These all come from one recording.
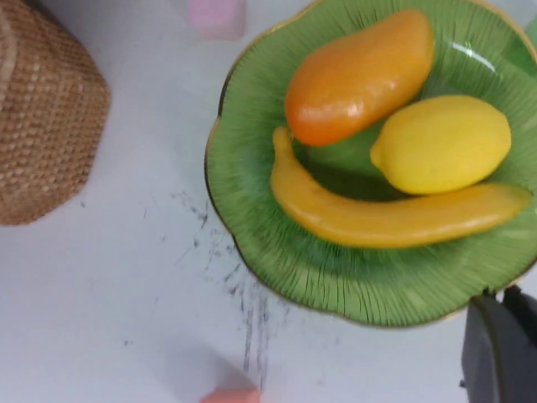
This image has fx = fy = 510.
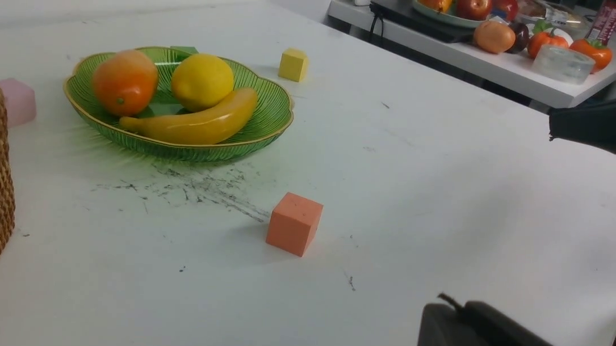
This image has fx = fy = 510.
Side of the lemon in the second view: left.
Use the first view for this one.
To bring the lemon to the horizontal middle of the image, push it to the left.
